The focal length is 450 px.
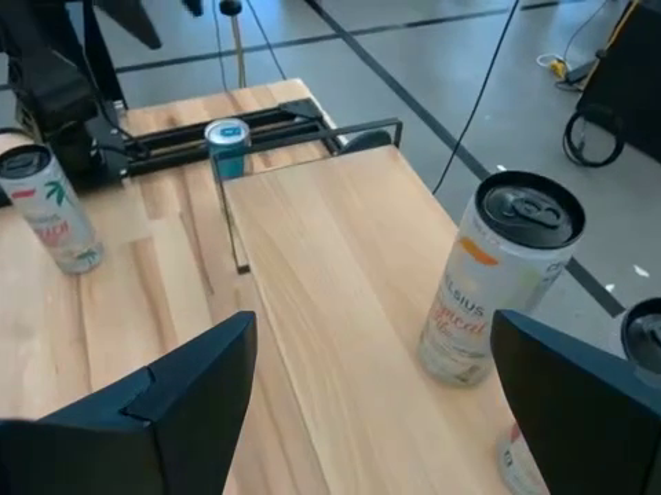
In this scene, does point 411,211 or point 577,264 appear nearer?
point 411,211

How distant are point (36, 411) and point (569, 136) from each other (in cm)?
230.4

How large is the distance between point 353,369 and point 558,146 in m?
2.23

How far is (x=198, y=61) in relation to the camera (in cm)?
255.9

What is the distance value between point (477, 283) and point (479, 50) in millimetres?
2999

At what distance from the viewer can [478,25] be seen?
3.03m

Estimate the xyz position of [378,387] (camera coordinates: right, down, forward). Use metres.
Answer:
(0.034, 0.100, 0.320)

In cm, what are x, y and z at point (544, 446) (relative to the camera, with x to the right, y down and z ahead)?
(4.1, 3.8, 8.5)

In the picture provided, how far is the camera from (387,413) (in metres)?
0.31

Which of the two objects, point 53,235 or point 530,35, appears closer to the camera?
point 53,235

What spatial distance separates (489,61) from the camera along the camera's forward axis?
8.933ft

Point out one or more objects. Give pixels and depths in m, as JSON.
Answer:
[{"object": "pale can", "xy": [500, 277], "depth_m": 0.223}]

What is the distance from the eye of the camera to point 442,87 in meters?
2.50

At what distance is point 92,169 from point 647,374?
0.71 m

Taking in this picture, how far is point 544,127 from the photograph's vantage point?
2.29 m

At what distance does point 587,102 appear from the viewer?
2.23 meters

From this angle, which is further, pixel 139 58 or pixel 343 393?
pixel 139 58

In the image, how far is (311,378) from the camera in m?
0.32
